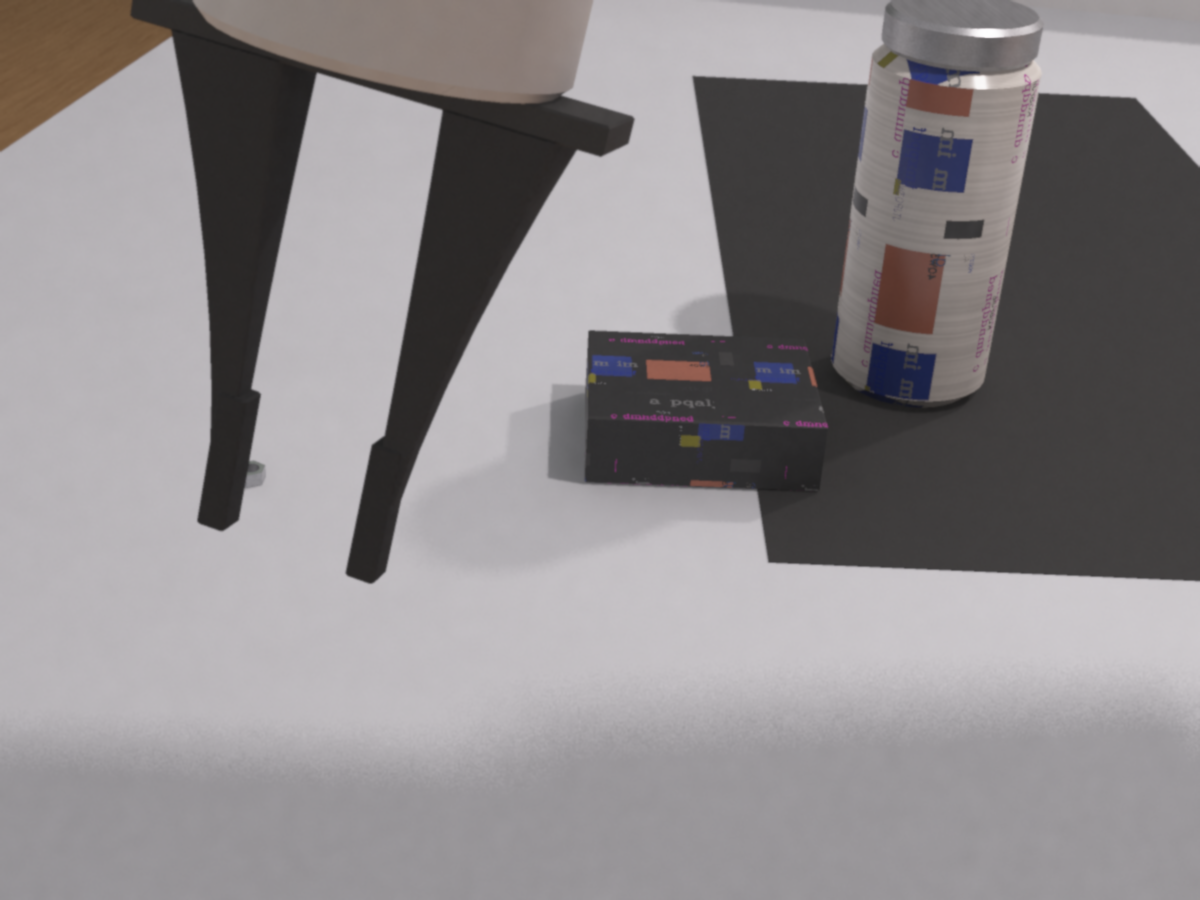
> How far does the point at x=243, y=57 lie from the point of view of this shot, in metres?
0.314m
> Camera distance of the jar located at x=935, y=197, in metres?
0.598m
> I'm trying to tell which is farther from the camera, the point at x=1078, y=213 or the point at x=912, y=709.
the point at x=1078, y=213
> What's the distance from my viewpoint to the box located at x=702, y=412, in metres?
0.577m
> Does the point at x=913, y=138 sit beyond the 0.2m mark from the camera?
yep
